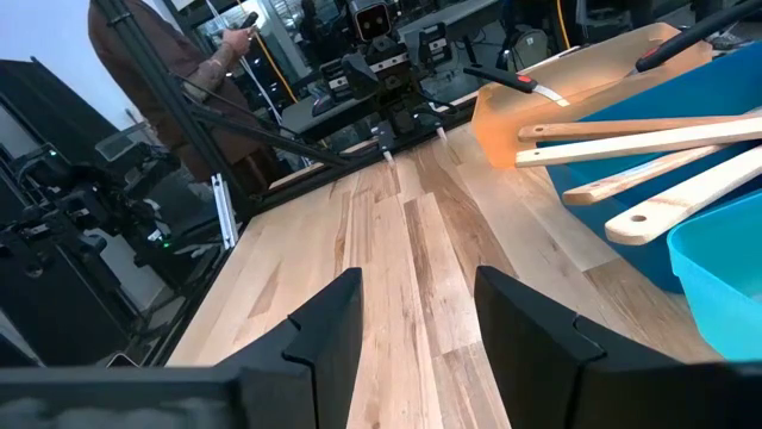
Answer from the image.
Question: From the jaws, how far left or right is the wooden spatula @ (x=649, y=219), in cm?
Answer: 13.0cm right

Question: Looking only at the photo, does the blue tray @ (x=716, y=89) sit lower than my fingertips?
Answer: no

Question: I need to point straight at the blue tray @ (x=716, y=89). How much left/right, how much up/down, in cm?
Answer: 30.2cm right, then 3.8cm up

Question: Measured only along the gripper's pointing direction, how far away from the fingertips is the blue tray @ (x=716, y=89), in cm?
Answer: 29.2cm

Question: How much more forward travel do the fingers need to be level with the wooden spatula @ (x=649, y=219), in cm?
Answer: 9.9cm

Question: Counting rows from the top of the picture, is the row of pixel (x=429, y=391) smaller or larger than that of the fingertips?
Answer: larger

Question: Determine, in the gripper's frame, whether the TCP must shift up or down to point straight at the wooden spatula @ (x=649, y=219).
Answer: down

